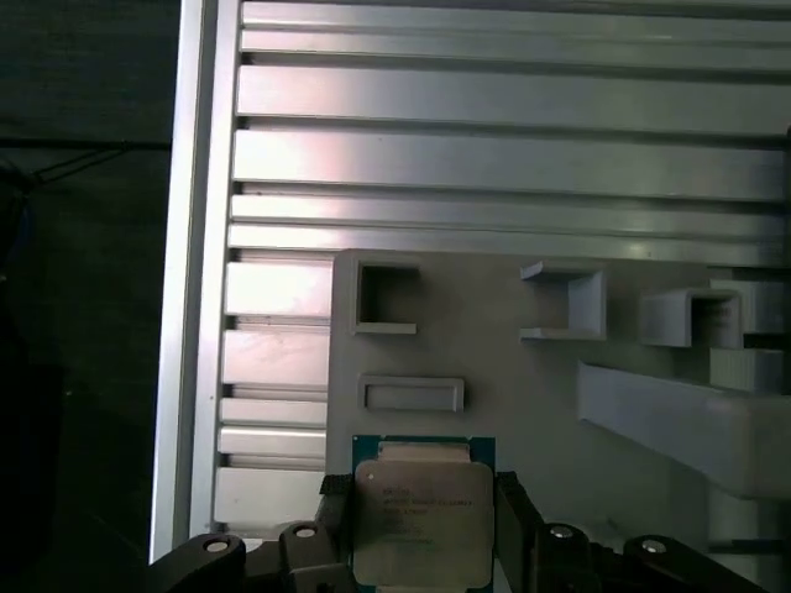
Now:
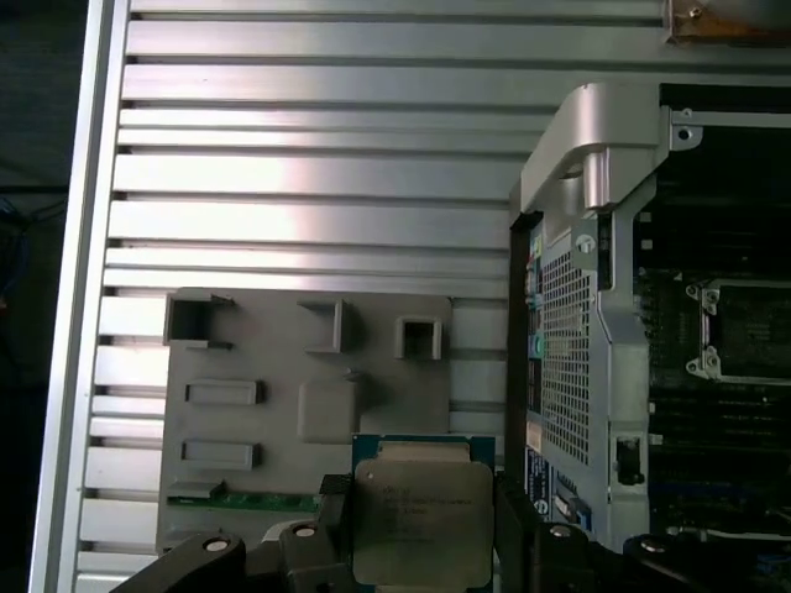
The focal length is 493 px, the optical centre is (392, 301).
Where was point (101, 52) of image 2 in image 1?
out of view
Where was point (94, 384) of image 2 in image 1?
[221, 383]
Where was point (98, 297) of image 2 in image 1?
[222, 263]
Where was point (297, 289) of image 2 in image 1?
[499, 254]
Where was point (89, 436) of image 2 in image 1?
[218, 453]
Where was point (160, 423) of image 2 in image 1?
[319, 435]
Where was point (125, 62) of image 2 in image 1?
out of view
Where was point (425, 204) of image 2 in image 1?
[666, 142]
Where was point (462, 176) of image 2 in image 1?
[715, 104]
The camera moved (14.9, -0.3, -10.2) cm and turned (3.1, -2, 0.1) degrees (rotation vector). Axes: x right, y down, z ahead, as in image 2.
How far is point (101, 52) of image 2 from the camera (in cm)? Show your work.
In image 1: out of view, so can't triangulate
Estimated depth ≈ 41.9 cm
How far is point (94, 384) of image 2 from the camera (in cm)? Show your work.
In image 1: (221, 383)
Lens distortion: small
Corrected for the turn = (221, 383) rotated by (-3.1, 2, -0.1) degrees = (239, 410)
Disparity in x = 239 - 94 = 145 px
Pixels from centre = 239 - 392 = -153 px
Depth = (focal length * move right - pixels from centre * move ahead) / disparity = (493 * 14.9 - (-153) * (-10.2)) / 145 = (7345.7 - 1560.6) / 145 = 5785.1 / 145 = 39.9 cm
